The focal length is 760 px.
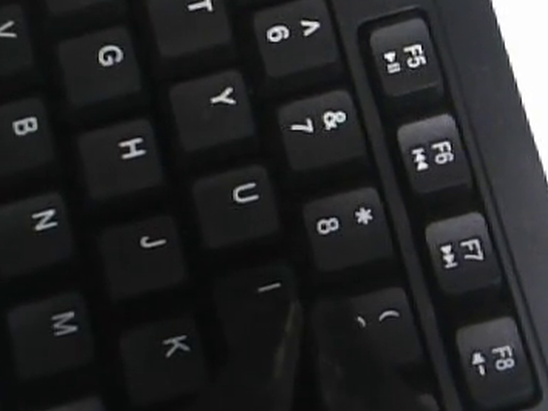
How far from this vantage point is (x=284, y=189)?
0.144 m

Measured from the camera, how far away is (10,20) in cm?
15.0

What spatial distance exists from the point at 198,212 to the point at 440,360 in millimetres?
52

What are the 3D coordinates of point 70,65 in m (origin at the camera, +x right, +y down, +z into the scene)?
(-0.039, -0.027, 0.148)

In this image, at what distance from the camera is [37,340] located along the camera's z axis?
143mm

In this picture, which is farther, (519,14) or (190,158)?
(519,14)

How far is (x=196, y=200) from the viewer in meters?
0.143

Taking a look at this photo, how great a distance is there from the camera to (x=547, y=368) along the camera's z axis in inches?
5.43

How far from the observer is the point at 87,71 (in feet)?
0.486

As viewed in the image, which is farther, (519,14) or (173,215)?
(519,14)

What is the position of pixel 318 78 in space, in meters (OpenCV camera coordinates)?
(0.009, -0.025, 0.146)

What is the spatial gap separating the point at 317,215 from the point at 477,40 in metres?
0.046

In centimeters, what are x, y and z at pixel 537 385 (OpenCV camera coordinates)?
(4.7, 3.2, 13.7)

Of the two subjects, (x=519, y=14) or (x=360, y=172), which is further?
(x=519, y=14)

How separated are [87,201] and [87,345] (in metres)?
0.027

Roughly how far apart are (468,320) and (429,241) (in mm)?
16

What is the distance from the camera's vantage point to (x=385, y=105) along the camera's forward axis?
0.144m

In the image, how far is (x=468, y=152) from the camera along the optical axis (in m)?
0.143

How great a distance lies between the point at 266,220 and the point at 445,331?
39 millimetres

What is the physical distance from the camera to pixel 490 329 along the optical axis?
13.7cm

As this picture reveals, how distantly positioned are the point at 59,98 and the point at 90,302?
0.131 ft
